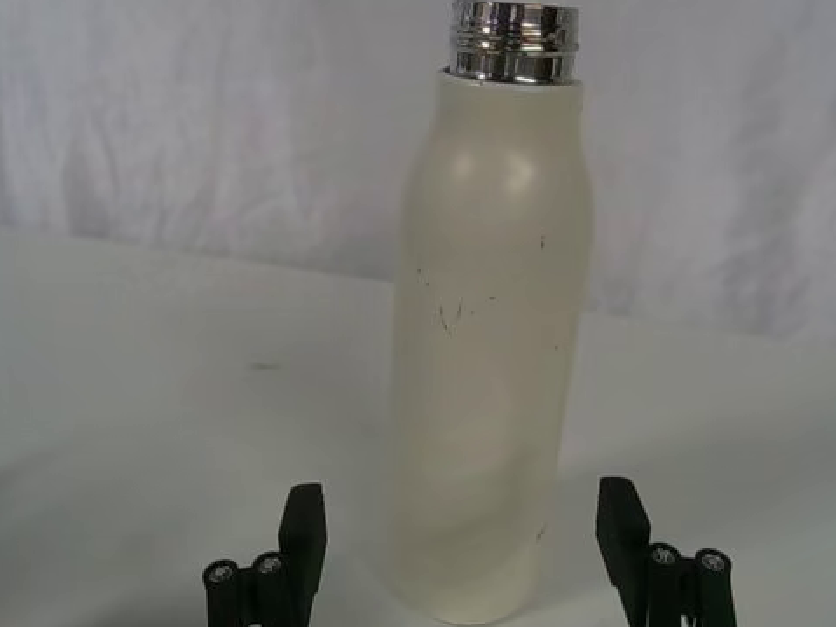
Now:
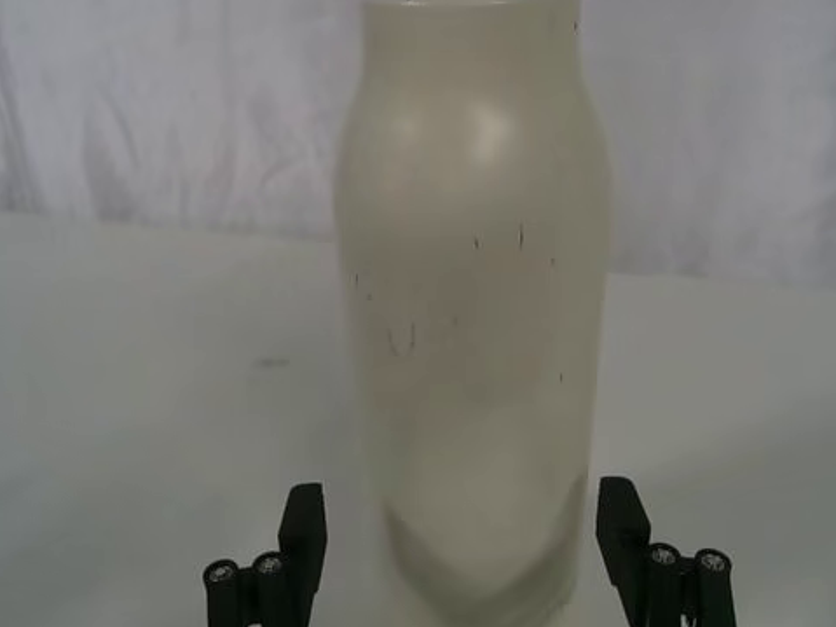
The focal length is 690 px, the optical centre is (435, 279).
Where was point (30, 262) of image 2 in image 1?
[10, 272]
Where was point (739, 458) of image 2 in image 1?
[660, 457]
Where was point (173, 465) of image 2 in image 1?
[179, 449]
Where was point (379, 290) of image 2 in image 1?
[434, 278]
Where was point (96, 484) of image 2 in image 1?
[110, 463]
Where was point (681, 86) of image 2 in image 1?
[618, 155]
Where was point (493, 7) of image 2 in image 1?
[532, 93]
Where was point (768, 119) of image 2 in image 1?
[687, 188]
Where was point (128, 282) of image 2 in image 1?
[112, 294]
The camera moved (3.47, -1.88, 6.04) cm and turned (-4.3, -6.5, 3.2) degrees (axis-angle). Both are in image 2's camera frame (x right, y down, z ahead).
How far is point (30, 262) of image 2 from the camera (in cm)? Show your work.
In image 1: (10, 272)
Lens distortion: small
Without the rotation = (10, 272) rotated by (4.3, 6.5, -3.2) degrees = (109, 242)
Disparity in x = 109 - 30 = 79 px
Pixels from centre = 109 - 435 = -326 px
Depth = (focal length * move right - pixels from centre * move ahead) / disparity = (690 * 3.47 - (-326) * 6.04) / 79 = (2394.3 - (-1969.04)) / 79 = 4363.34 / 79 = 55.2 cm
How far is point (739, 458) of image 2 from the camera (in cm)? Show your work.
In image 1: (660, 457)
Lens distortion: small
Without the rotation = (660, 457) rotated by (4.3, 6.5, -3.2) degrees = (754, 394)
Disparity in y = 394 - 458 = -64 px
Pixels from centre = 394 - 279 = 115 px
Depth = (focal length * move down - pixels from centre * move ahead) / disparity = (690 * (-1.88) - 115 * 6.04) / (-64) = (-1297.2 - 694.6) / (-64) = -1991.8 / (-64) = 31.1 cm
